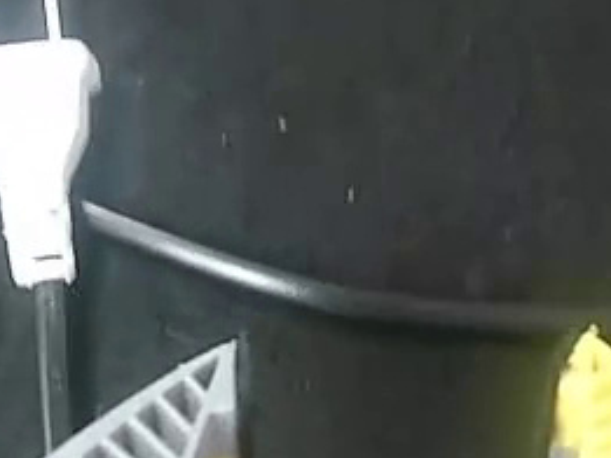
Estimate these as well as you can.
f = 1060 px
From the viewpoint of this photo, the surface at column 279, row 368 is 7.2 inches away.
The camera is separated from the surface at column 279, row 330 by 7.2 inches.
The surface at column 516, row 71 sits 7.7 inches from the camera.
The distance between the camera and the surface at column 380, row 218 comes out to 7.4 inches.
The surface at column 279, row 330 and the surface at column 197, row 342 are 0.6 inches apart.
As far as I can tell, the surface at column 242, row 309 is 7.3 inches from the camera.
